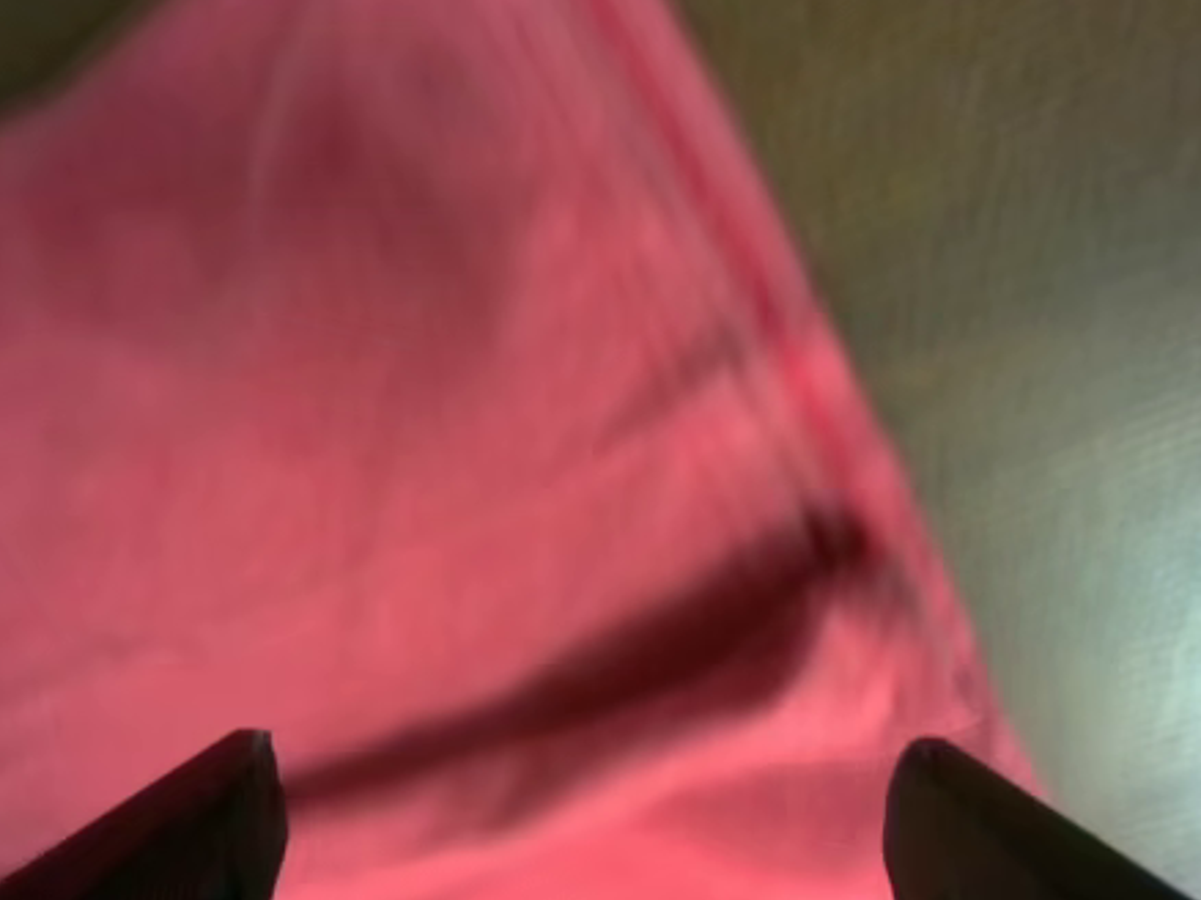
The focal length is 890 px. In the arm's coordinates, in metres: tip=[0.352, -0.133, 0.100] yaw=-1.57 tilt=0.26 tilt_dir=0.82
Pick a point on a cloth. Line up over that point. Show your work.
Cloth: pixel (302, 415)
Spot straight below the gripper: (682, 488)
Gap right in the image ≈ -0.091 m
Gap up in the image ≈ 0.012 m
Image right, in the arm's axes = (cos(yaw), sin(yaw)) = (cos(-1.57), sin(-1.57)) = (0.001, -1.000)
Image up, in the arm's axes = (-sin(yaw), cos(yaw)) = (1.000, 0.001)
Move = gap right * image right + gap up * image up = -0.091 * (0.001, -1.000) + 0.012 * (1.000, 0.001) = (0.012, 0.091) m
New position = tip + move = (0.352, -0.133) + (0.012, 0.091) = (0.364, -0.042) m
Distance to move = sqrt(0.012^2 + 0.091^2) = 0.092 m
Lined up to begin with (within 0.02 m)? 0.092 >= 0.02, so no
